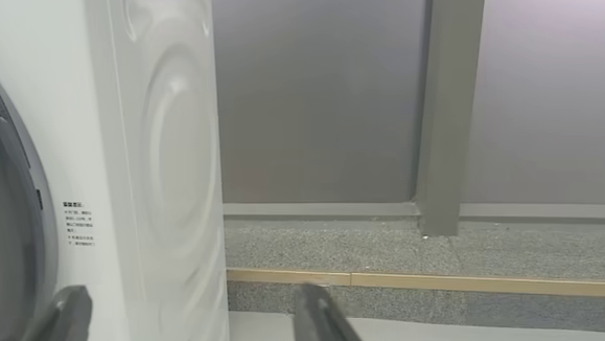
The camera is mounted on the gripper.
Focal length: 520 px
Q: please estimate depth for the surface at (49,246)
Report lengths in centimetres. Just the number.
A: 46.0
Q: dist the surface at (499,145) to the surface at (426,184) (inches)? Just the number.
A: 8.2
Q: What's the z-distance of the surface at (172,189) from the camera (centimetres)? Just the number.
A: 63.6
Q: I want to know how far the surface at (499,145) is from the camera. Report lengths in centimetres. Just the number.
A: 139.6
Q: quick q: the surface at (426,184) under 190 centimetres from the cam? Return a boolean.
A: true
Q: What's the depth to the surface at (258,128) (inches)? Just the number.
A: 57.2
